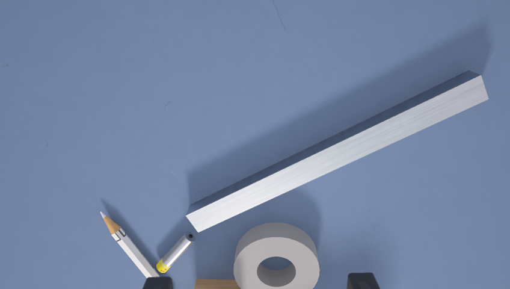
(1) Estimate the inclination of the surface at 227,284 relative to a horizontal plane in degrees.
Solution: 90 deg
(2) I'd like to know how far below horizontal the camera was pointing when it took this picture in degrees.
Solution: 67 deg
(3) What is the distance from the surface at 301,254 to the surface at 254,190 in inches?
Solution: 3 inches
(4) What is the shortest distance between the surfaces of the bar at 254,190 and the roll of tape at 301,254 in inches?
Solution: 1 inch
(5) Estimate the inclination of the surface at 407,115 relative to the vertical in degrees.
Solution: 90 deg
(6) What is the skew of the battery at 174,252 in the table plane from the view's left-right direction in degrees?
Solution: 51 deg
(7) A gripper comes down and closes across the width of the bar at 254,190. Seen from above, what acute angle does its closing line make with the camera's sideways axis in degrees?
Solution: 56 deg
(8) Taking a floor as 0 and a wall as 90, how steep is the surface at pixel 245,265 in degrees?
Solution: 0 deg
